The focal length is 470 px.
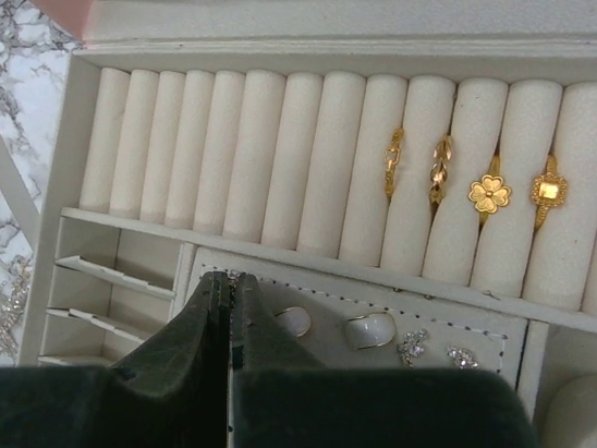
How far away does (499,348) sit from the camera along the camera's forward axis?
12.7 cm

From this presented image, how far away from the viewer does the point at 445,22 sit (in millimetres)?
131

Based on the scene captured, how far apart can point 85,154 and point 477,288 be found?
0.15 meters

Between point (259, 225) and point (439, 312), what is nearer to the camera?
point (439, 312)

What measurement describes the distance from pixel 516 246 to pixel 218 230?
0.09 metres

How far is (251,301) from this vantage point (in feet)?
0.38

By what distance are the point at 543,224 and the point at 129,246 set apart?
0.16 meters

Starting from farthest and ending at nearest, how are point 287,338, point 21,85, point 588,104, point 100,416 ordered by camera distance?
point 21,85, point 588,104, point 287,338, point 100,416

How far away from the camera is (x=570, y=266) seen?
0.13m

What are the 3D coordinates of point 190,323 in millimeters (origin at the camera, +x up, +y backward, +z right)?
(-21, -99, -23)

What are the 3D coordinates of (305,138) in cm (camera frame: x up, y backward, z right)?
(2.8, -15.8, 0.2)

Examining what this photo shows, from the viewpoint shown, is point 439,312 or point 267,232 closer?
point 439,312

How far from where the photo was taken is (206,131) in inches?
6.79

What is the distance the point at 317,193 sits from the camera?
0.15 meters

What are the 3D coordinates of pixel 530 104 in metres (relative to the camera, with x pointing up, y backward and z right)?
(0.032, -0.133, 0.062)

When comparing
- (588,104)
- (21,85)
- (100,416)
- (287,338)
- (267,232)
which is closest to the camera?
(100,416)

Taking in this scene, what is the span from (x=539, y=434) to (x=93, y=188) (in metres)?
0.17

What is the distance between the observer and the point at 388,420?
3.2cm

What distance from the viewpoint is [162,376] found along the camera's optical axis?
7.0 centimetres

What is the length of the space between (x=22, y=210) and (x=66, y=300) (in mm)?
43

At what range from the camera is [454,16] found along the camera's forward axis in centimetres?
13.0

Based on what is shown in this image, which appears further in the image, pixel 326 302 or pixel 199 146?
pixel 199 146

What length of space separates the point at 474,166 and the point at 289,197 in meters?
0.06
